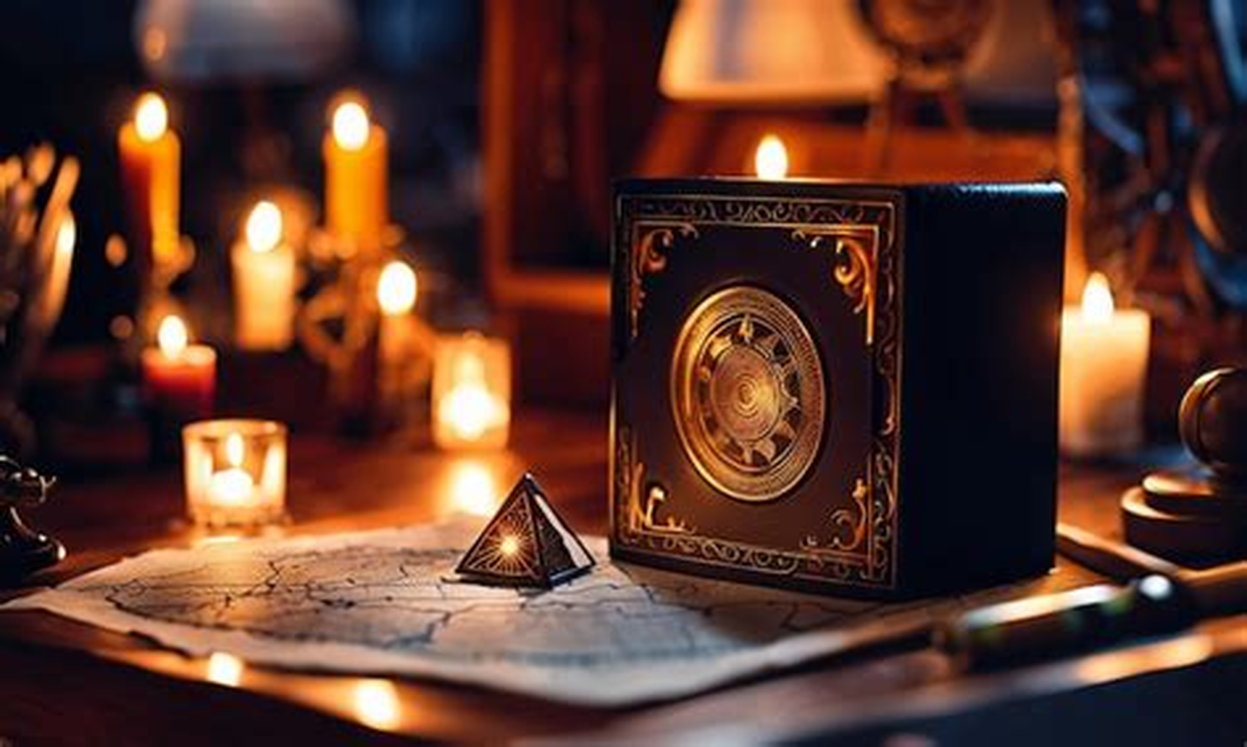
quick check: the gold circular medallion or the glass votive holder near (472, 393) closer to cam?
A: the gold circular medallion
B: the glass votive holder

A

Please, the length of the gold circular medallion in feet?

0.3 ft

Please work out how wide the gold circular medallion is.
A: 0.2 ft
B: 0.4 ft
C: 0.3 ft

A

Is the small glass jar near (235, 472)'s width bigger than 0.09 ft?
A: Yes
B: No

A

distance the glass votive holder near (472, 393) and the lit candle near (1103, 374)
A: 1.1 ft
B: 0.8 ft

A

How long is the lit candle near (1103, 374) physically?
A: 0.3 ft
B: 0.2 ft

A

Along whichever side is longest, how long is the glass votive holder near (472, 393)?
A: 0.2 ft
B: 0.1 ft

A

